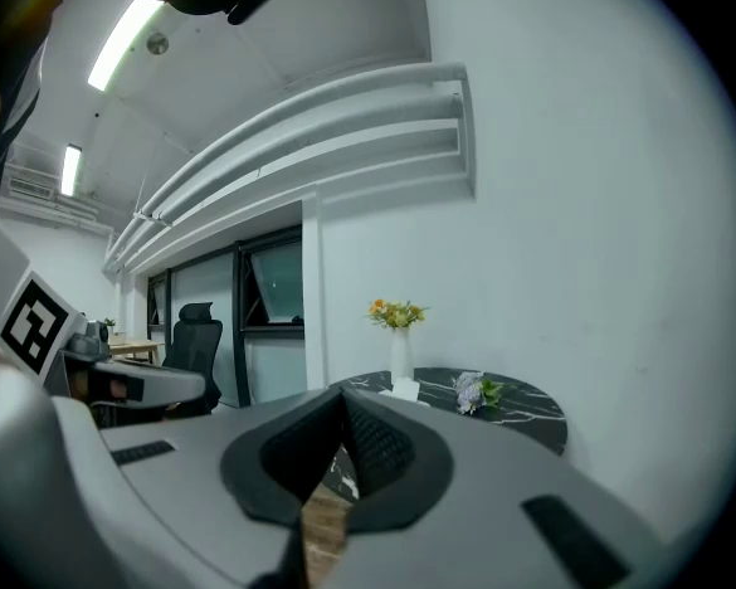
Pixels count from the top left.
Which one is closer to the lens, the point at 257,364 or the point at 393,264, in this image? the point at 393,264
the depth at the point at 288,271? Report lengths in metres. 1.633 m
closest to cam between the point at 507,395 and the point at 297,383? the point at 507,395
how much deeper in the frame is the point at 219,162 than the point at 262,130
Report lengths in metres. 0.184 m
